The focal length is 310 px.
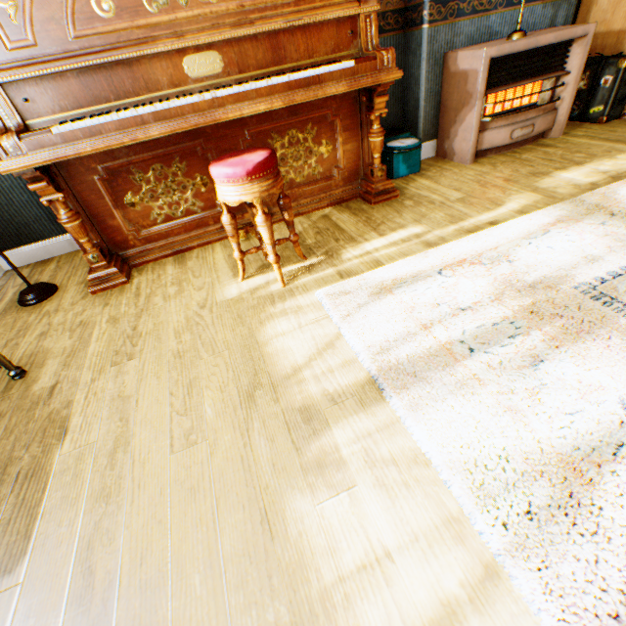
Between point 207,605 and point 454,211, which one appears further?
point 454,211

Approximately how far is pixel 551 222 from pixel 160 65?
2.62 m

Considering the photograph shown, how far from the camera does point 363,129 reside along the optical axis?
261 centimetres

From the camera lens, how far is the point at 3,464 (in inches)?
52.4

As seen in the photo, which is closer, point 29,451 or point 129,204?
point 29,451

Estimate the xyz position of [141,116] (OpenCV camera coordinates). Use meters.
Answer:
(-1.00, -1.14, 1.81)

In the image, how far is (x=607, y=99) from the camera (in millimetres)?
3242

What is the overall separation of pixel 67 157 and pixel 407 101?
3.15 meters

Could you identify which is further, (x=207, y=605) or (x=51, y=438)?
(x=51, y=438)

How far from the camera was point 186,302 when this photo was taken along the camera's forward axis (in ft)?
6.72

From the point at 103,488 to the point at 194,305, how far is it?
109 centimetres

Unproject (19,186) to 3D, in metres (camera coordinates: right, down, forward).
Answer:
(-2.50, -1.08, 2.66)

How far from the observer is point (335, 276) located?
2.00 meters

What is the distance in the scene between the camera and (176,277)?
2332mm

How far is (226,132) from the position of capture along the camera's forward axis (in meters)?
2.30

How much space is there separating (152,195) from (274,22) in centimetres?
141

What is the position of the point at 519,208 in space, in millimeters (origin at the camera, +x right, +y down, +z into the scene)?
(1512, -761, 2287)

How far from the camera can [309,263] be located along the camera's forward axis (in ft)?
7.14

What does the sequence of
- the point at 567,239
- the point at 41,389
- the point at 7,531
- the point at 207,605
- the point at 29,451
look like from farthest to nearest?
the point at 567,239
the point at 41,389
the point at 29,451
the point at 7,531
the point at 207,605

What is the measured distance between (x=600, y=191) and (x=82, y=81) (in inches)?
135

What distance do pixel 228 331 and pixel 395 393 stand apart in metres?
0.98

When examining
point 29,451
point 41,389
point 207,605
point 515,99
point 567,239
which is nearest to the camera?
point 207,605

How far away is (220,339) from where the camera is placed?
5.63ft
